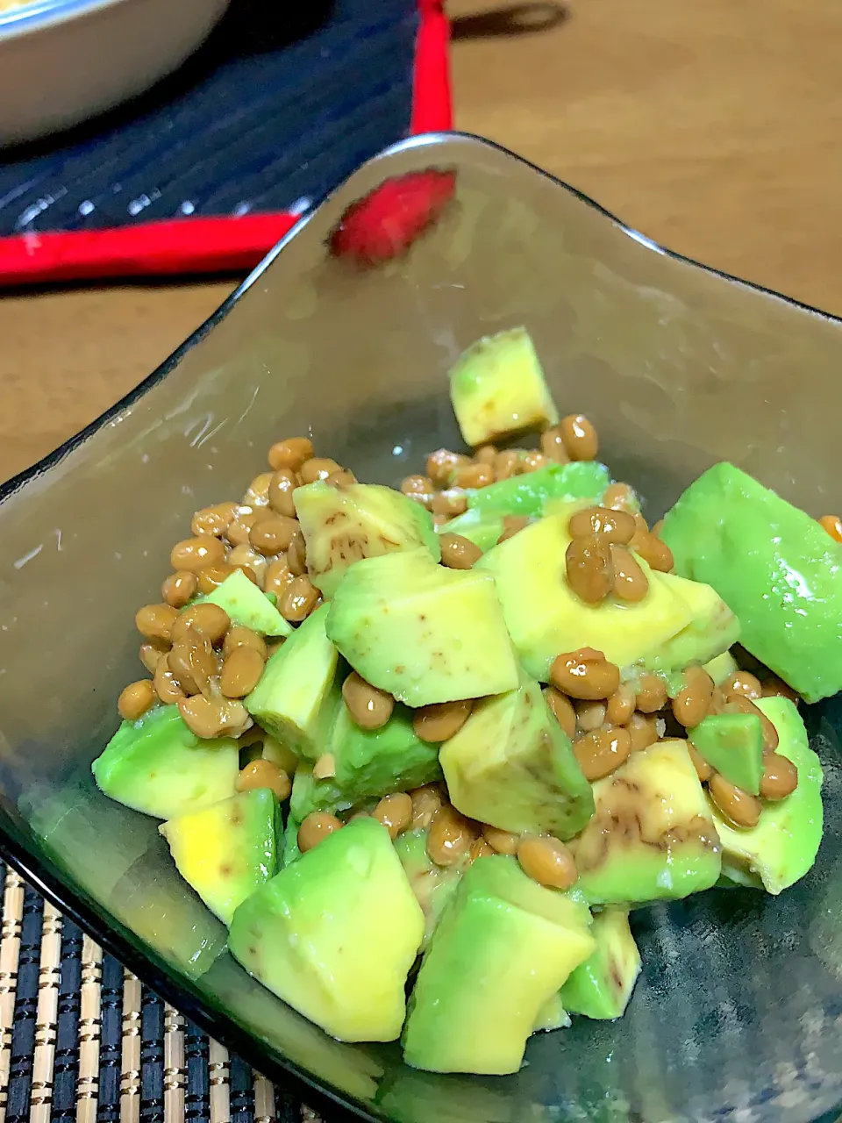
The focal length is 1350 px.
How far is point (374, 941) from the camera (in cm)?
16.6
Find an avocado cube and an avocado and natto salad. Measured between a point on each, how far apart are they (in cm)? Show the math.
Avocado cube: pixel (604, 624), depth ≈ 18.3 cm
Avocado and natto salad: pixel (481, 721), depth ≈ 17.4 cm
Difference across the image ≈ 2.1 cm
Depth difference = 18.3 − 17.4 = 0.9 cm
Distance = √(difference across the image² + depth difference²) = √(2.1² + 0.9²) = 2.3 cm
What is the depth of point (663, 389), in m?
0.224
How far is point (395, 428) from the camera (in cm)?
23.4
